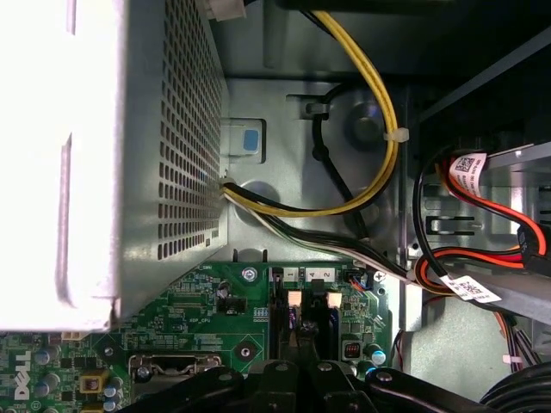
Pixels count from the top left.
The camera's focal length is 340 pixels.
Depth check: which is nearer the camera, the grey power supply at (104, 155) or the surface at (505, 83)?
Answer: The grey power supply at (104, 155)
How far is the surface at (500, 76) from me, looking through this camera?
Answer: About 12.9 cm
What distance is the surface at (476, 108) from the camera at?
Answer: About 14.4 cm
